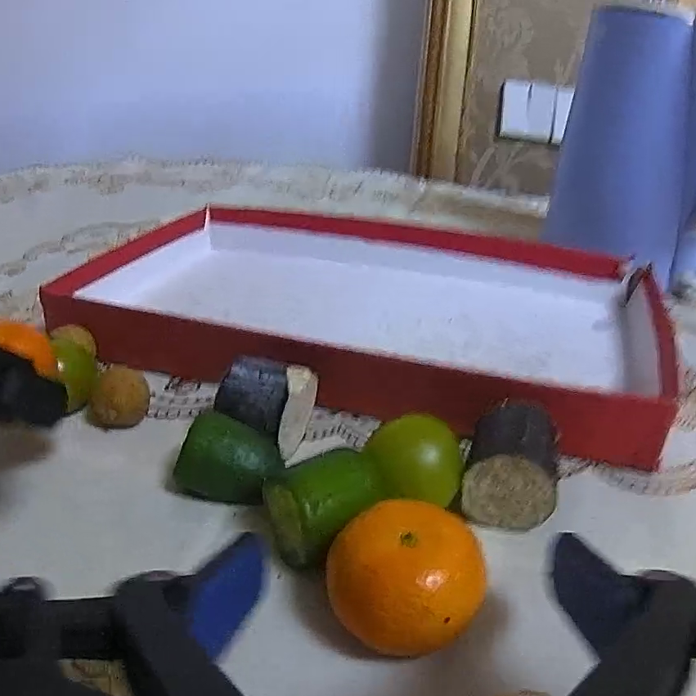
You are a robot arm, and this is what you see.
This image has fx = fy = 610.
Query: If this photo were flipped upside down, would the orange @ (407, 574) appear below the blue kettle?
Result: no
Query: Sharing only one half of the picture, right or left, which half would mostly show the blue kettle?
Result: right
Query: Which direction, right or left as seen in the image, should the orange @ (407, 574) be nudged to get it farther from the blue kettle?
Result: left
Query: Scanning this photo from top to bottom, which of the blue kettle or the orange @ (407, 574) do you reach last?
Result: the orange
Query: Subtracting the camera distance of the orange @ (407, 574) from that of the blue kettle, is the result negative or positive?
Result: positive
